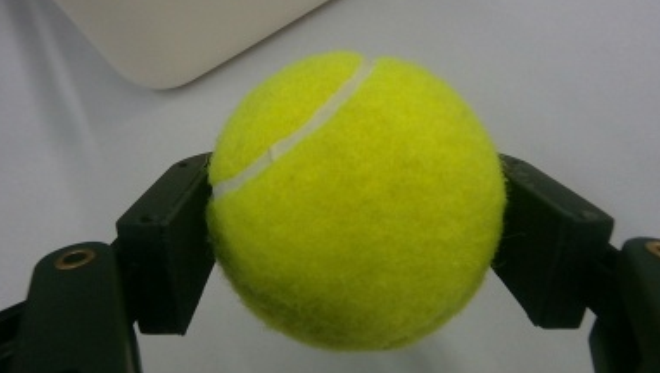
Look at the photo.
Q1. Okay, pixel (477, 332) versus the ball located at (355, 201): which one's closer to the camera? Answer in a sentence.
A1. Looking at pixel (477, 332) and the ball located at (355, 201), what sits nearer the lens is the ball located at (355, 201).

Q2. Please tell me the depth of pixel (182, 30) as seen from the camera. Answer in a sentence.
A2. From where the picture was taken, pixel (182, 30) is about 0.189 m away.

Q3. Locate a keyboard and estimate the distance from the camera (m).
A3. I don't see any keyboard in this image.

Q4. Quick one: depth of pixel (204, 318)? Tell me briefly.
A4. Pixel (204, 318) has a depth from the camera of 0.165 m.

